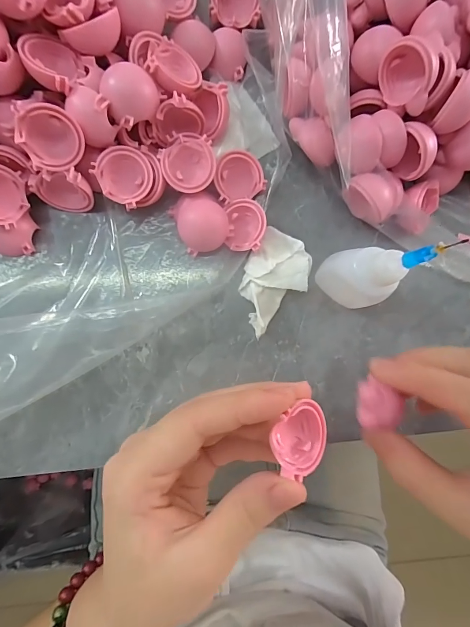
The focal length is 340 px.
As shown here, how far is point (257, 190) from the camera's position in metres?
0.204

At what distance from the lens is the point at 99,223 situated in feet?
0.663

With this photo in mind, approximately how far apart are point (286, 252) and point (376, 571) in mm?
344

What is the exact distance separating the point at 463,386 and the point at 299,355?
8.7 centimetres

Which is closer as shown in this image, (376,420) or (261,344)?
(376,420)

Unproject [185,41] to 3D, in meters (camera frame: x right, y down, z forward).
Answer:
(-0.028, -0.157, 0.195)

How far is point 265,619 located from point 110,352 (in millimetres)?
248

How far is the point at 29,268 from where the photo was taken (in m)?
0.199

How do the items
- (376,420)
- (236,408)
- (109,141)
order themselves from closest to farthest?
(236,408)
(376,420)
(109,141)

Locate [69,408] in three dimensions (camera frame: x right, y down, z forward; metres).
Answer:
(-0.096, 0.055, 0.195)

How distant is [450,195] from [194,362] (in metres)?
0.199

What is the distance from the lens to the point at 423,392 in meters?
0.150

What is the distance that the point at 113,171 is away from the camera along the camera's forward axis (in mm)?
189

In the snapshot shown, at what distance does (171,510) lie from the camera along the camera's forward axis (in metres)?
0.141

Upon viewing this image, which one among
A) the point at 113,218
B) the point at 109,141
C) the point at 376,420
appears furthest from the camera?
the point at 113,218

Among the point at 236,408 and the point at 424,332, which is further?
the point at 424,332

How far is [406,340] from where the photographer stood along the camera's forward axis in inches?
8.50

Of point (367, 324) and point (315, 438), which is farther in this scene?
point (367, 324)

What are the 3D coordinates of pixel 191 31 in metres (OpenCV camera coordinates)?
(-0.025, -0.163, 0.195)

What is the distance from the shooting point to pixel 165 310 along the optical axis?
20.3 cm

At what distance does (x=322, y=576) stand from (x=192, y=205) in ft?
1.126

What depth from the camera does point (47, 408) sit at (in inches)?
7.64

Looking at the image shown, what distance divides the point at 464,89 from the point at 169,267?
0.583ft
